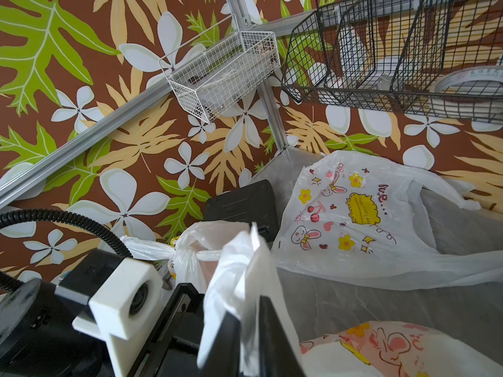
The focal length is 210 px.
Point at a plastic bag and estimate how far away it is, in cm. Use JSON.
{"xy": [354, 215], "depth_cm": 53.1}
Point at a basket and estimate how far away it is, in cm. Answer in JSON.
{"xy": [237, 77], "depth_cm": 51.1}
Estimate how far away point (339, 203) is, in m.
0.56
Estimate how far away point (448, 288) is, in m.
0.38
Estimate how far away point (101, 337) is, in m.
0.13
